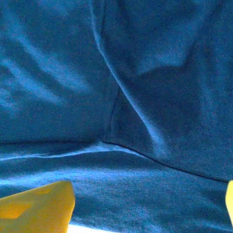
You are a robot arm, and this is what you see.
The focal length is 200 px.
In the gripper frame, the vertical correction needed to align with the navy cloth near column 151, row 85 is 25 millimeters up.
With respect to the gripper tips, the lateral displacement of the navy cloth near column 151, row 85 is 2 millimeters right.
